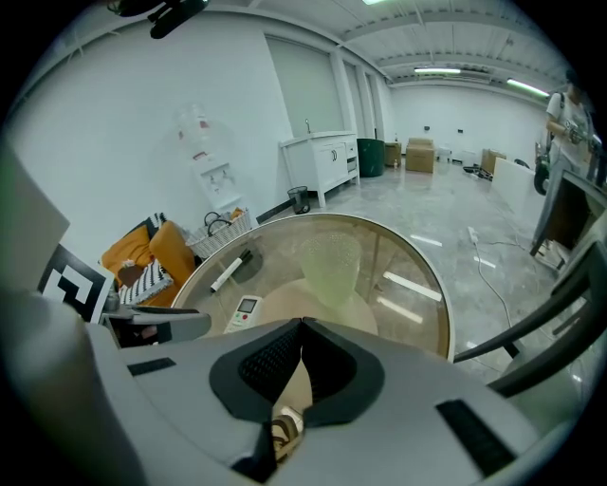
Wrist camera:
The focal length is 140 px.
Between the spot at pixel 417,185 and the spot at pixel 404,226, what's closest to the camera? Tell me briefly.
the spot at pixel 404,226

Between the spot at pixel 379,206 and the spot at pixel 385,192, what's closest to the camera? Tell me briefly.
the spot at pixel 379,206

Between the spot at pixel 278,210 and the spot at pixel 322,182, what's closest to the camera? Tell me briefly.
the spot at pixel 322,182

